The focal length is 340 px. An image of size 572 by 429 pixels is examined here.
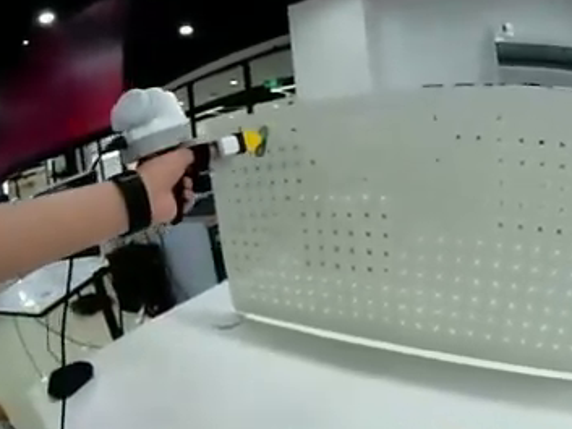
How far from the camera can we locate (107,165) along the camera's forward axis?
5422 millimetres

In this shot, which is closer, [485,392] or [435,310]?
[485,392]

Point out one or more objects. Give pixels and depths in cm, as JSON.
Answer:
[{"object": "white perforated mounting plate", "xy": [452, 233], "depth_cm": 39.4}]

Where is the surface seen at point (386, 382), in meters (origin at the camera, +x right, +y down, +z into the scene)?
(0.132, 0.219, 0.397)

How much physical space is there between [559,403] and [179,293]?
2.65 meters

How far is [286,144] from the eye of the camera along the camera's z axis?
51.6cm

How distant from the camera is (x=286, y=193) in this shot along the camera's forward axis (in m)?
0.53

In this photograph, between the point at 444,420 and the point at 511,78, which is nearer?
the point at 444,420

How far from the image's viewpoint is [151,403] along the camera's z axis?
404 millimetres

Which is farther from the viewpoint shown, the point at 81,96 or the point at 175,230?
the point at 175,230

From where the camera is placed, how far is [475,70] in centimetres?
229.2

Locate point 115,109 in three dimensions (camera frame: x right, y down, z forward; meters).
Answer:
(-0.173, -0.115, 0.311)

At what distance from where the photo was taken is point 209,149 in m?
0.38

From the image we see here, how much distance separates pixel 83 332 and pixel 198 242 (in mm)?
1296

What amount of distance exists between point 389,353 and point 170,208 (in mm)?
371

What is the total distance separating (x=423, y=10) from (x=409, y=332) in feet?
9.67

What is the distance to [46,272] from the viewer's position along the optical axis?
0.80 metres

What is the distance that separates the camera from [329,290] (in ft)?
1.72
